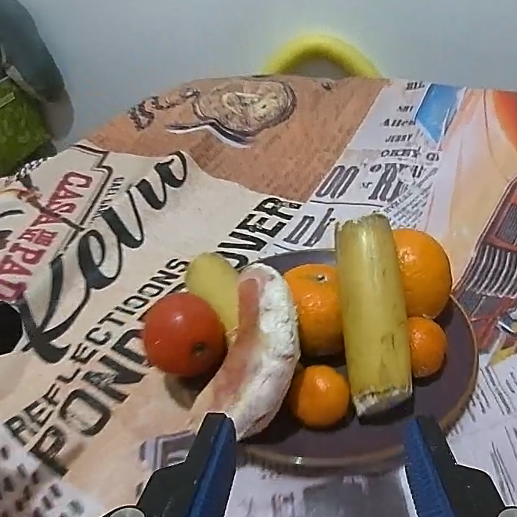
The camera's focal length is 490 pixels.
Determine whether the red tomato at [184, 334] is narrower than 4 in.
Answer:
yes
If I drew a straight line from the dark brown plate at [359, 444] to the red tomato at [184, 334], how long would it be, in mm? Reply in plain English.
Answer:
Measured in 3D, the distance from the dark brown plate at [359, 444] to the red tomato at [184, 334] is 114 mm.
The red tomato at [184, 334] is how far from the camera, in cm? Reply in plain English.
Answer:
The red tomato at [184, 334] is at a depth of 26.5 cm.
